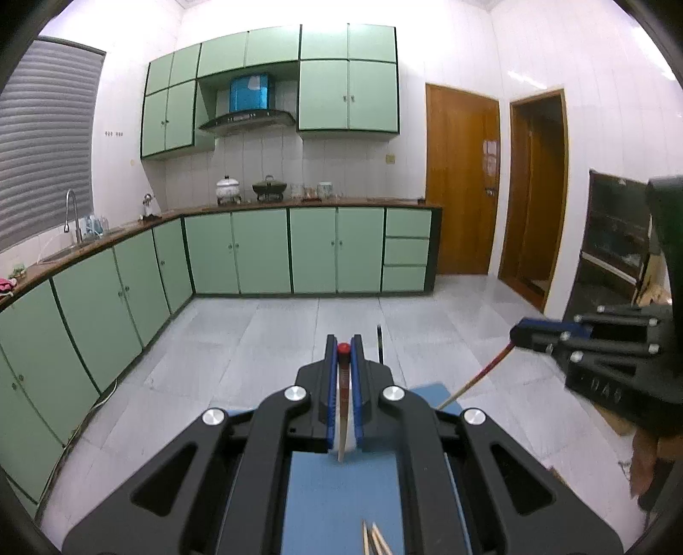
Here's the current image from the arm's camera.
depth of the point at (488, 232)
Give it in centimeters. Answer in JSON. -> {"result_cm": 259}
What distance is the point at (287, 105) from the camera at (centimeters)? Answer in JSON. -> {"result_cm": 203}
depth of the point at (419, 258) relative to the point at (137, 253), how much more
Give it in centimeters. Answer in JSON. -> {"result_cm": 77}
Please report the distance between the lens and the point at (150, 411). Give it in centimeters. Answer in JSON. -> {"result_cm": 93}
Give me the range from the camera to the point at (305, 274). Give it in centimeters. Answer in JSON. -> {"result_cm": 210}
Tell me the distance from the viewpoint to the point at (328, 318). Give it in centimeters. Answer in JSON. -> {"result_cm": 189}
